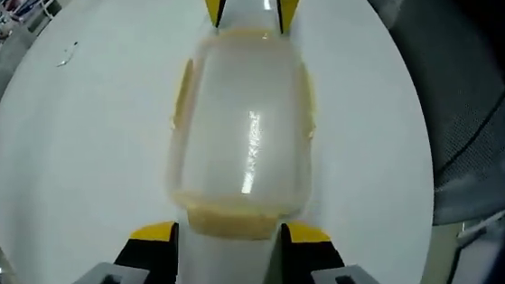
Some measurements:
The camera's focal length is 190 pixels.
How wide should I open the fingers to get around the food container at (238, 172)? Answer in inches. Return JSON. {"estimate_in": 4.6}
